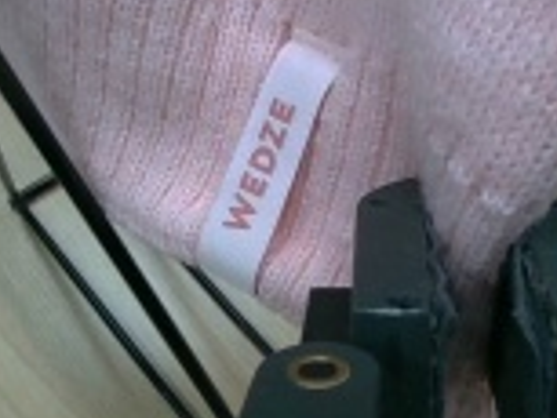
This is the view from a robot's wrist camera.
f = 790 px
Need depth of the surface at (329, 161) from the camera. 5.1 inches
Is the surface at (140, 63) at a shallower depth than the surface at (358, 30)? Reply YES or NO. NO
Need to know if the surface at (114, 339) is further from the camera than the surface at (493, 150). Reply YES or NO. YES
